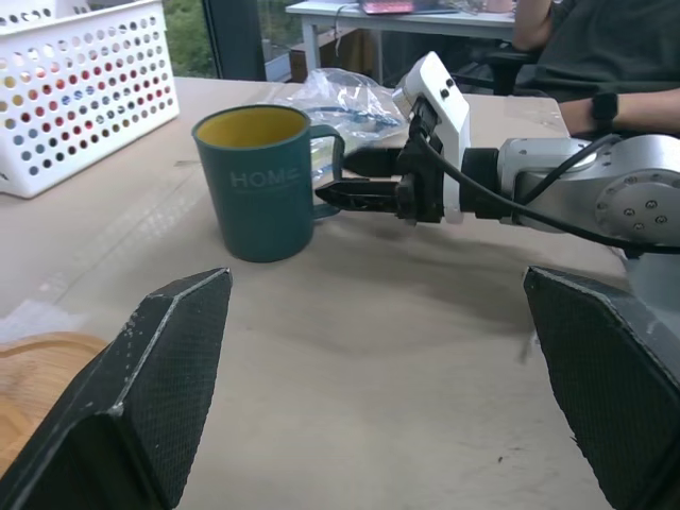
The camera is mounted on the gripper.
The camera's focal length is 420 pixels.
please estimate depth for the point at (383, 434)
a) 7.5 cm b) 34.2 cm c) 12.4 cm d) 20.6 cm
-> d
How far away from the viewer does the point at (347, 249) sit?
a) 32.7 cm b) 60.0 cm
-> a
How far away does the point at (614, 215) sit from the point where this was shot?
a) 52.3 cm b) 110.0 cm c) 24.8 cm d) 231.4 cm
-> c
